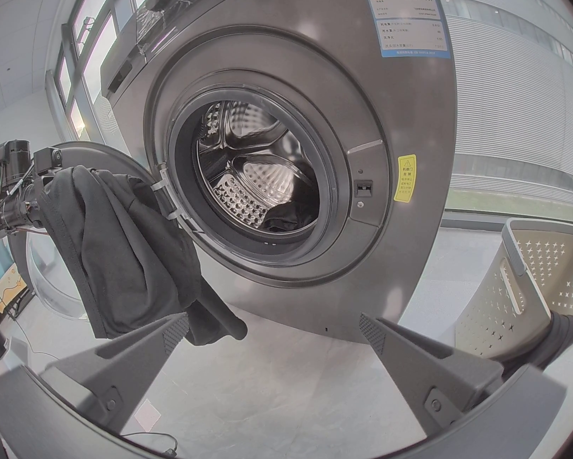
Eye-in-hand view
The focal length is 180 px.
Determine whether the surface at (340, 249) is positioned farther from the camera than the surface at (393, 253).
Yep

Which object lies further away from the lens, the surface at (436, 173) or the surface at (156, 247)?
The surface at (156, 247)

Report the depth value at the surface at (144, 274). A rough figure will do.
Approx. 16 cm

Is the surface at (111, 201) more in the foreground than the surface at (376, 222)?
Yep

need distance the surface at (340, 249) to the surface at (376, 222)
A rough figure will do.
Approx. 8 cm

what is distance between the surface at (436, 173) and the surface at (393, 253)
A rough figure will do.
Approx. 12 cm

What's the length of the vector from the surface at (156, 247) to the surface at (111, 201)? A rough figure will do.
Approx. 8 cm

